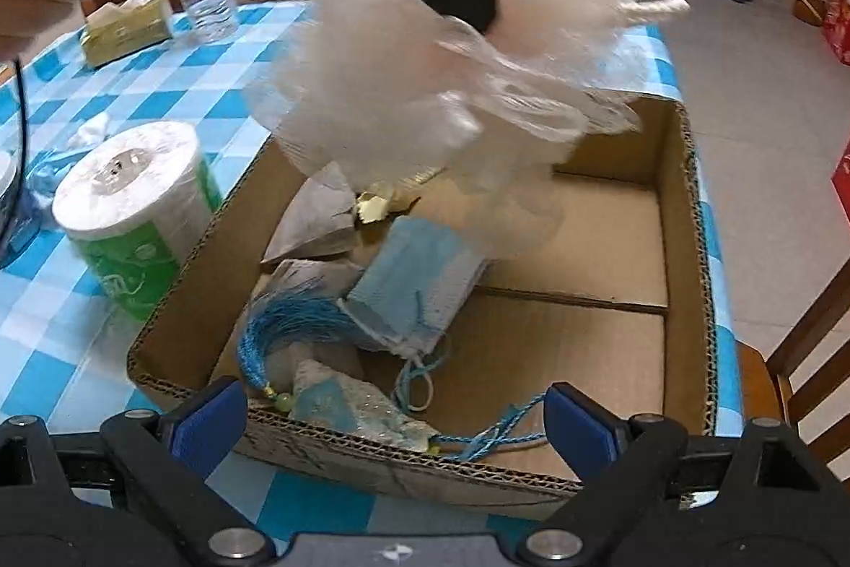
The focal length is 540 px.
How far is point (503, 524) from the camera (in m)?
0.23
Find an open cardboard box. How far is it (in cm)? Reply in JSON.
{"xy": [680, 230], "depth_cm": 27.4}
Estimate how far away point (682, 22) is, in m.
2.21
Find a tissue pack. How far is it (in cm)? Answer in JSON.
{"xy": [128, 28], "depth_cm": 64.9}
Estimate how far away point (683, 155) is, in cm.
28.1
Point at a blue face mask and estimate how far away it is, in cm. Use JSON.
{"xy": [416, 274], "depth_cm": 28.1}
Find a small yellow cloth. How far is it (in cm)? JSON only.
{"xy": [377, 205], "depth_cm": 33.6}
